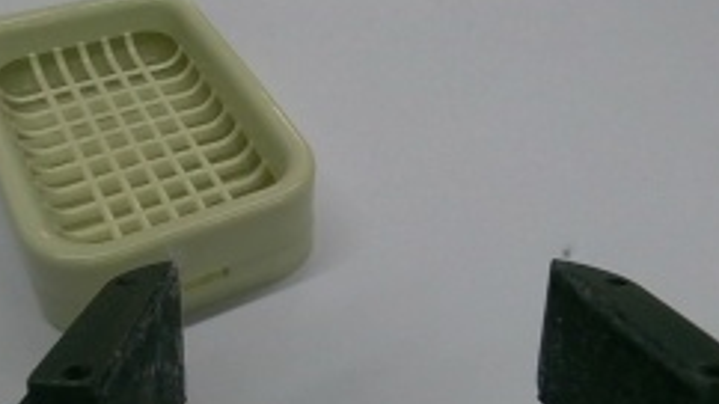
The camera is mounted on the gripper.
the pale green soap dish at pixel <141, 155> width across = 8.2 centimeters
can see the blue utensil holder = nope
